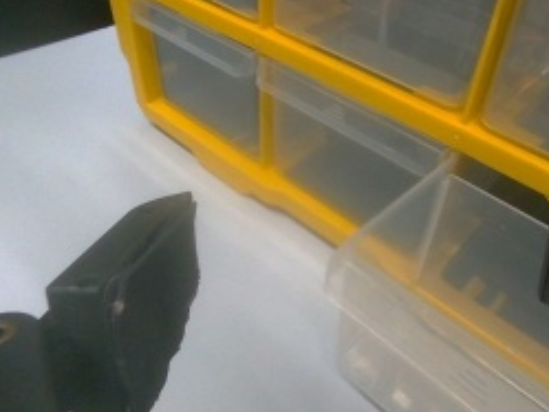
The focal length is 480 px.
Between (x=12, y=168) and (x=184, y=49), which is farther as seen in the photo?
(x=12, y=168)

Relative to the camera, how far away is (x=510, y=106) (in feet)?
0.577

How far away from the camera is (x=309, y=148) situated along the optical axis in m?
0.279

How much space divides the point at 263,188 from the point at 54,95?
0.762 feet

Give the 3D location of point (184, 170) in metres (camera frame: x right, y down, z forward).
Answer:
(-0.065, -0.026, 0.359)

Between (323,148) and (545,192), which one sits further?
(323,148)

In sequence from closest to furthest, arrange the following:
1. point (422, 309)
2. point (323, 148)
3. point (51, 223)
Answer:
point (422, 309) < point (323, 148) < point (51, 223)

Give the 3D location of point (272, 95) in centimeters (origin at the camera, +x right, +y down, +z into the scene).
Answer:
(-0.1, -6.4, 27.9)

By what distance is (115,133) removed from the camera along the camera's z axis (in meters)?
0.393

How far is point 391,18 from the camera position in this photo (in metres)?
0.199

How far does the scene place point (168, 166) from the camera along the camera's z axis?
36.3 centimetres

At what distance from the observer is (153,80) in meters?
0.370

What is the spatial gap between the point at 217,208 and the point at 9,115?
0.205m

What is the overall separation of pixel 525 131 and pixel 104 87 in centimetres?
37.2

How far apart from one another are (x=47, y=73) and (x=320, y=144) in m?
0.314

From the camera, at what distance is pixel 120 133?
0.393 m

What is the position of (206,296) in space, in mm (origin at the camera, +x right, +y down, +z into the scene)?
(-38, 51, 278)

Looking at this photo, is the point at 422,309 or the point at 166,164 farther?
the point at 166,164

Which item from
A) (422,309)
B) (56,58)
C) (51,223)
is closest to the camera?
(422,309)

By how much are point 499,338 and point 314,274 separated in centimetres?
10.9

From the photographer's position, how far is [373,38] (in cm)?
21.0

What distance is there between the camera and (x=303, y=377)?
0.241 metres

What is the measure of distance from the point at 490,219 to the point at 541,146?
0.038 metres
